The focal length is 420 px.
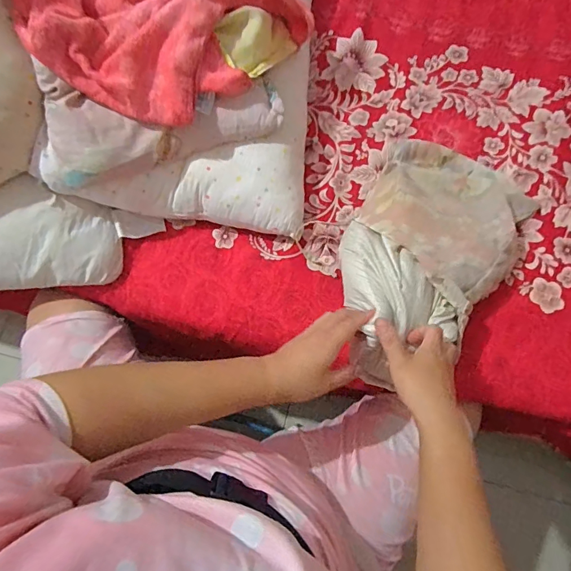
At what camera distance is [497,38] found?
790mm

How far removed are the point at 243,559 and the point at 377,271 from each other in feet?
1.195

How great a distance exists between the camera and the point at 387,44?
0.782 meters

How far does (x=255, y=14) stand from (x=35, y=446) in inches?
22.98

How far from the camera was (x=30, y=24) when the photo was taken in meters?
0.493

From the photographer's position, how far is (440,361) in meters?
0.467

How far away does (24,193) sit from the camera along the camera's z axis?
23.51 inches

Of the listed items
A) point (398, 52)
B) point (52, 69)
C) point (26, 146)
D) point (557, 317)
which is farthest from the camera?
point (398, 52)

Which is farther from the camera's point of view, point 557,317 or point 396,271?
point 557,317

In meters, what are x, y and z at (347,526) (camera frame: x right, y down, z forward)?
(0.073, 0.286, 0.499)

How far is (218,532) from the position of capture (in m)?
0.303

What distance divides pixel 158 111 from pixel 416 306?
1.388ft

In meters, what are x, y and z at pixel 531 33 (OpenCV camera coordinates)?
(0.462, -0.474, 0.792)

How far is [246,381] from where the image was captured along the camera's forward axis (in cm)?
43.6

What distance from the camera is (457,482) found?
39.8cm

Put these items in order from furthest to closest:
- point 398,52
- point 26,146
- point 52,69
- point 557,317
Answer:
point 398,52, point 557,317, point 26,146, point 52,69

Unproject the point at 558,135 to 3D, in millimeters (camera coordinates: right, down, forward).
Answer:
(460, -252, 709)

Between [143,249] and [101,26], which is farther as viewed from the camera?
[143,249]

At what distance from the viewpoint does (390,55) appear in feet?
2.545

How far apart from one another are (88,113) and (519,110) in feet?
2.294

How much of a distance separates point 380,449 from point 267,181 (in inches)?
16.07

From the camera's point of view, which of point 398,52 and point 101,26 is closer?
point 101,26

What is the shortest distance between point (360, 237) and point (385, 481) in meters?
0.315
